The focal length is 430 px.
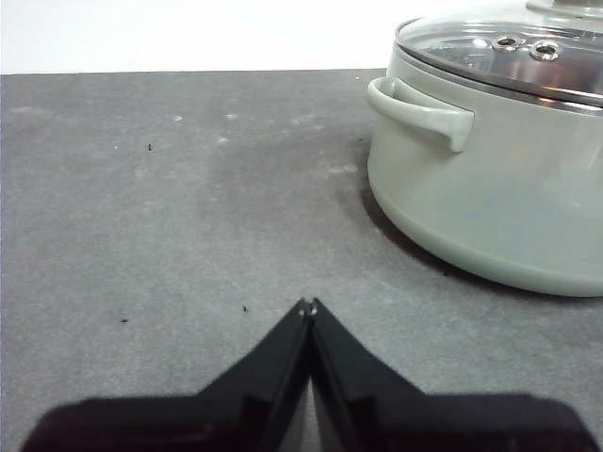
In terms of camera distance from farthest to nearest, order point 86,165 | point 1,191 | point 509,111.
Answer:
1. point 86,165
2. point 1,191
3. point 509,111

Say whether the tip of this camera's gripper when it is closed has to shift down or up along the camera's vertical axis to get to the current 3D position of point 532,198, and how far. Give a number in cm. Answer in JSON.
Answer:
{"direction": "up", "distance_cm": 4.3}

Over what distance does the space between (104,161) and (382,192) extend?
0.282m

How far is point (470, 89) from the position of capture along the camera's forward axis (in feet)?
0.789

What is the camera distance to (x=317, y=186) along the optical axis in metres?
0.411

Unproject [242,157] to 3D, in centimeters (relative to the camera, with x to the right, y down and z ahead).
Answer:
(-6.9, -7.3, 45.1)

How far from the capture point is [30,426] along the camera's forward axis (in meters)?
0.208

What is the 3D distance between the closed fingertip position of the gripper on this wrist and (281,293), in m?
0.160

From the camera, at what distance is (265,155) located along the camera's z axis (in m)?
0.458

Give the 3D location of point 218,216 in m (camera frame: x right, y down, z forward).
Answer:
(-0.076, -0.009, 0.361)

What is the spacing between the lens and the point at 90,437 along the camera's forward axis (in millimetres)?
52

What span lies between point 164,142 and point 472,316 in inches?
14.16

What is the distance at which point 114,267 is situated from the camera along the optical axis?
30.2 cm

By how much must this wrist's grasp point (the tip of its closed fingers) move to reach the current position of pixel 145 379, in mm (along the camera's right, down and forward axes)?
(-88, 56, 100)

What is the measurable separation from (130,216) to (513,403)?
34.7cm

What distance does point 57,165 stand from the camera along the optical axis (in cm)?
41.7

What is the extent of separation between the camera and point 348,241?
1.124ft

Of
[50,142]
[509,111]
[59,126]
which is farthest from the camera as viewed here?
[59,126]

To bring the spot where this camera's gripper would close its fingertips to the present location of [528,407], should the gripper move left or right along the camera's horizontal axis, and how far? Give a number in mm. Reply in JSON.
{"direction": "right", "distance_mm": 28}

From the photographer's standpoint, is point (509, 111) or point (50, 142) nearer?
point (509, 111)

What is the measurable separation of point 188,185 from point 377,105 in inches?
8.29

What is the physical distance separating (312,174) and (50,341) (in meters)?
0.265

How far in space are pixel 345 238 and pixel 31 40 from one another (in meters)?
0.581

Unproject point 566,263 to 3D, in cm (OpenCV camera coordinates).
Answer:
(15.4, 2.2, 25.7)

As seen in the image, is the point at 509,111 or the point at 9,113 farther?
the point at 9,113

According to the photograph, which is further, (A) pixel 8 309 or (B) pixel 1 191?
(B) pixel 1 191

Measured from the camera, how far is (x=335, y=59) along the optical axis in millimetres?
747
